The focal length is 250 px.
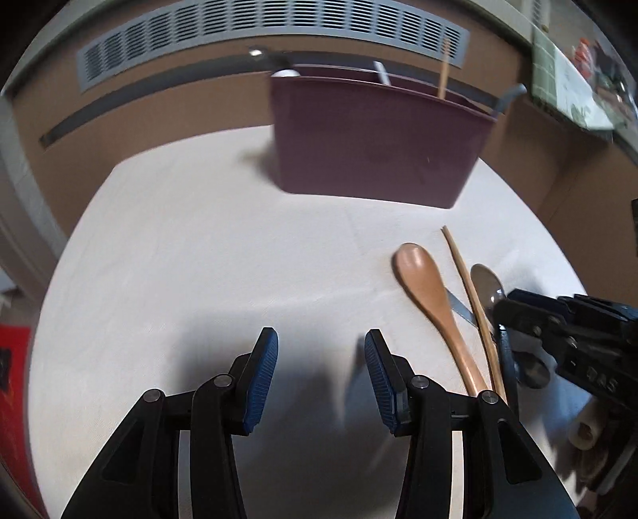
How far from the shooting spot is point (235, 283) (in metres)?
0.150

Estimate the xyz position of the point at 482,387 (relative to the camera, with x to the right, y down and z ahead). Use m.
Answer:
(0.097, 0.070, 0.111)

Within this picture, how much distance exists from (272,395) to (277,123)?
17.8cm

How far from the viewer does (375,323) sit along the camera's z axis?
0.456ft

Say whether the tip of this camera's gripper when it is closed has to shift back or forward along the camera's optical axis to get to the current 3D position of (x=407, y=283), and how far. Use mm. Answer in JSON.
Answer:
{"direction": "forward", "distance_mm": 20}

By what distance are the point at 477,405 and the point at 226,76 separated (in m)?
0.391

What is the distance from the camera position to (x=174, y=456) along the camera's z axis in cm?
4.9

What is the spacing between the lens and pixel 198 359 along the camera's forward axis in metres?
0.118

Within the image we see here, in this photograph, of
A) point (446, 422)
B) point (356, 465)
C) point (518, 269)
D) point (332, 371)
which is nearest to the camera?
point (446, 422)

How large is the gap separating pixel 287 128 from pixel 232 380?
0.165 m

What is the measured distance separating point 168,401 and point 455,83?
50.5 centimetres

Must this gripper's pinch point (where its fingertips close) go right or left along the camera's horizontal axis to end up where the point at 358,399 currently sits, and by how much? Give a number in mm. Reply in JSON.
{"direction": "right", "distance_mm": 20}

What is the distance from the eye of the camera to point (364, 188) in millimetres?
202

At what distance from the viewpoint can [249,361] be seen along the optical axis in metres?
0.088

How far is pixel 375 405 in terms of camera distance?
110mm

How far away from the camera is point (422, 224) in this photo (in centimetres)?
19.6

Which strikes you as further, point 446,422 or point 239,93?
point 239,93

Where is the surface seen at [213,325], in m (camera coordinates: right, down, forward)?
(-0.062, 0.032, 0.131)

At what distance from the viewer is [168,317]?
13.1 cm

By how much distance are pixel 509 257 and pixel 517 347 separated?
0.096 meters

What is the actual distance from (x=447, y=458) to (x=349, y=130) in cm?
18.9

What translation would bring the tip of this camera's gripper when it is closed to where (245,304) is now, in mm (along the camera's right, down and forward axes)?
(-45, -14, 12)

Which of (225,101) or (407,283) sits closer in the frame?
(407,283)

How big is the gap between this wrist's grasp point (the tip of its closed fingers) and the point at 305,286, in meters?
0.034

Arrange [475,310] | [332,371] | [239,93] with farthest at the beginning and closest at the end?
1. [239,93]
2. [475,310]
3. [332,371]

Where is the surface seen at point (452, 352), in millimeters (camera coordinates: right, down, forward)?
(80, 49, 127)

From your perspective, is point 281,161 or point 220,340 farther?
point 281,161
